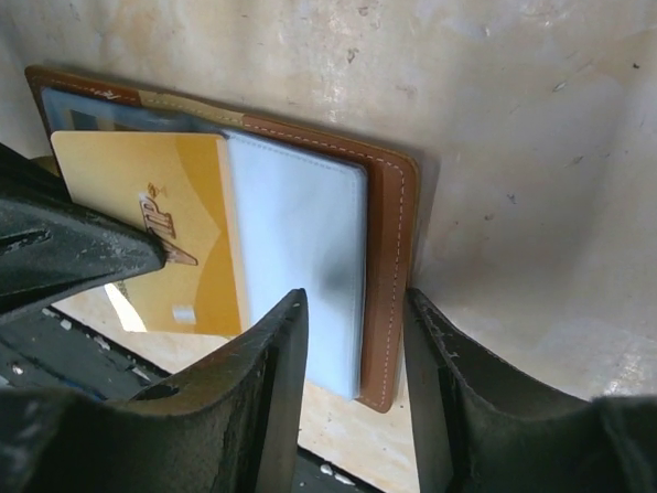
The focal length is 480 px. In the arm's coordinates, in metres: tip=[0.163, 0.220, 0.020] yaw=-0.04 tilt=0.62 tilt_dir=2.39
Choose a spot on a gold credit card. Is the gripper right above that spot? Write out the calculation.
Gold credit card: at (149, 178)
Going straight down, the gripper lands at: (357, 295)
Gap right in the image ≈ -0.071 m
Gap up in the image ≈ 0.029 m
Image right, in the arm's axes = (cos(yaw), sin(yaw)) = (cos(-0.04), sin(-0.04)) = (0.999, -0.040)
Image up, in the arm's axes = (-sin(yaw), cos(yaw)) = (0.040, 0.999)
Move = gap right * image right + gap up * image up = -0.071 * (0.999, -0.040) + 0.029 * (0.040, 0.999) = (-0.070, 0.032) m
Goal = tip + move = (0.163, 0.220) + (-0.070, 0.032) = (0.093, 0.252) m
Length of the move = sqrt((-0.070)^2 + 0.032^2) = 0.077 m
Lined up (within 0.02 m)? 0.077 >= 0.02, so no
